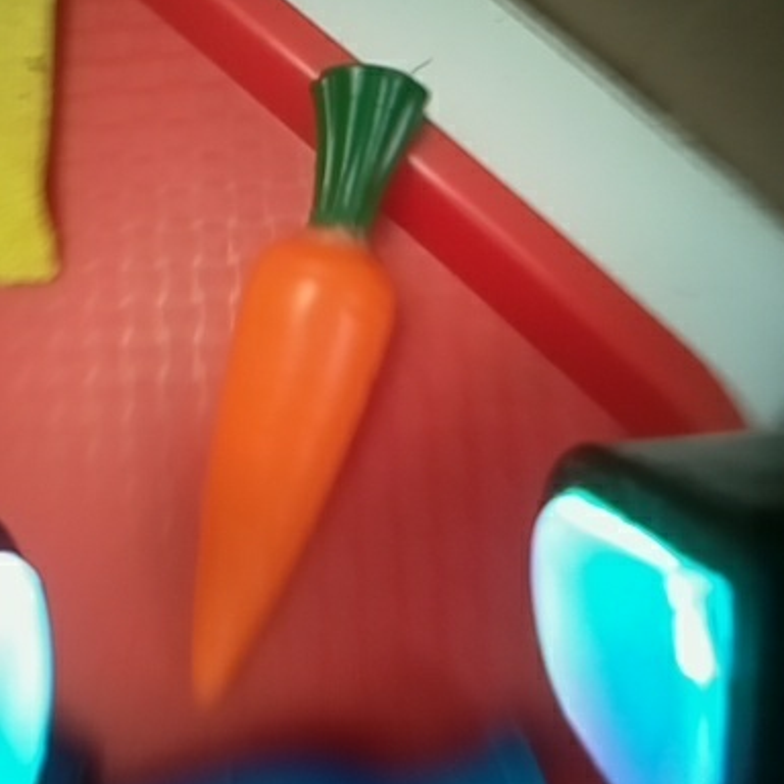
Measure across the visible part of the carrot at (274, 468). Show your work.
Actual size ≈ 14.2 cm
Edge pixels: (210, 703), (383, 69)
Apparent size = sqrt((383 - 210)^2 + (703 - 69)^2) = 657 px
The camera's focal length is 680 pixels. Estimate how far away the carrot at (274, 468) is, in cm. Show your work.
Distance from the camera = focal length * actual size / apparent size = 680 * 14.2 / 657 = 14.7 cm
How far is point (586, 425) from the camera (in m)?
0.150
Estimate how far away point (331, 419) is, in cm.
13.9
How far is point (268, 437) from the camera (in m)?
0.139
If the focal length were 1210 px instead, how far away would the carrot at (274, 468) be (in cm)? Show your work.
Distance from the camera = focal length * actual size / apparent size = 1210 * 14.2 / 657 = 26.2 cm
